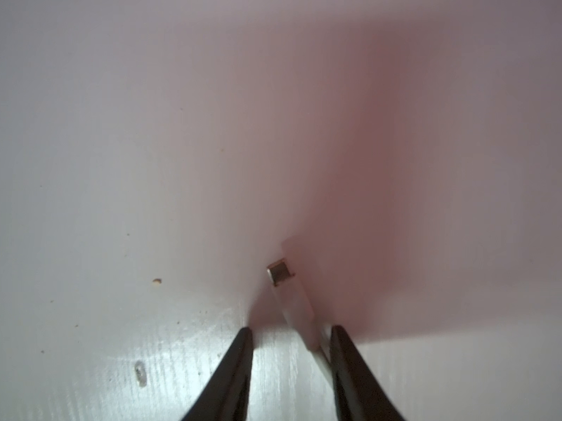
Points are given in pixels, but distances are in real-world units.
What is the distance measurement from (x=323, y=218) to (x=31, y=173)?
113mm

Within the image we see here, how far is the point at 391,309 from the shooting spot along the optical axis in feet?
0.33

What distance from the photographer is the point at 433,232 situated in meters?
0.10

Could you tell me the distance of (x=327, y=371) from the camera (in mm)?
103

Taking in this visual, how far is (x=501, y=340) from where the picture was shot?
0.328 feet

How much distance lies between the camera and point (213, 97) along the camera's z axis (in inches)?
3.49

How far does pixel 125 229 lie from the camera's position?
9.5 centimetres

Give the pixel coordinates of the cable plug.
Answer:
(293, 302)

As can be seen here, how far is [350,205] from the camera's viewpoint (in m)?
0.09

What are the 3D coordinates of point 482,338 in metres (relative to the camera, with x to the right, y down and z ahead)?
(0.087, 0.052, 0.100)

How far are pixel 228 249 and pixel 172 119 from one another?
0.05 metres

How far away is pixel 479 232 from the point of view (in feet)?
0.31

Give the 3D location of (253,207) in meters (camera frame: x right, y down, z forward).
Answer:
(-0.011, -0.001, 0.095)

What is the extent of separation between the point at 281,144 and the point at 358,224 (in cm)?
4.3

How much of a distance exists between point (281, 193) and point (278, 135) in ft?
0.07
